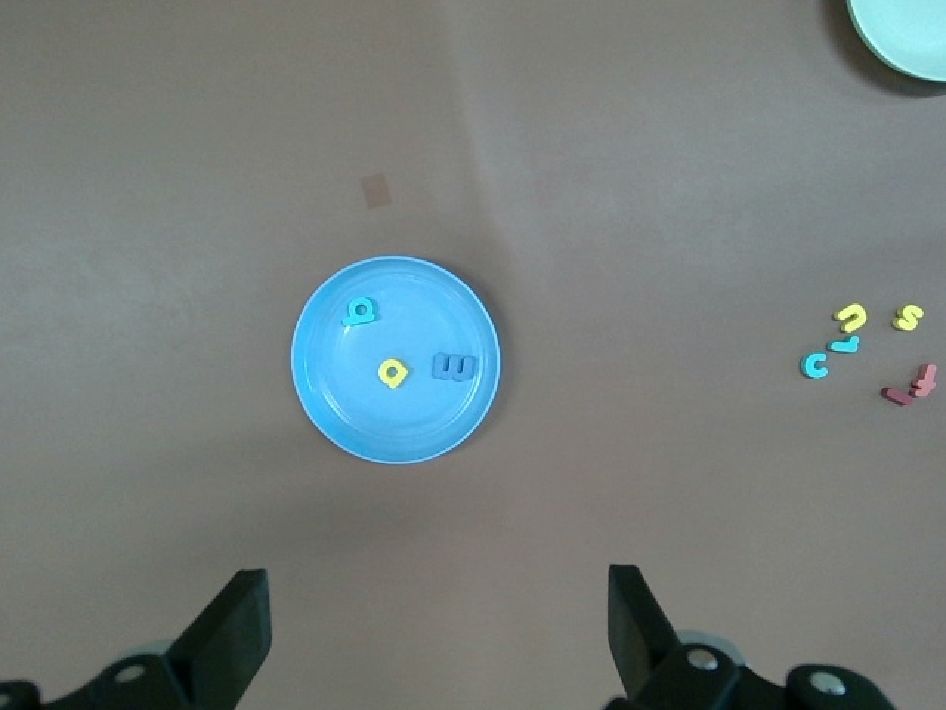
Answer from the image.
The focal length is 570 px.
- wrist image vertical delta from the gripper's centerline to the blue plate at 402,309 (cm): 7.7 up
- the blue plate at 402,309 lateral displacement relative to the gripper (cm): 6.3 left
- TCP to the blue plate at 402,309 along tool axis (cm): 39.8
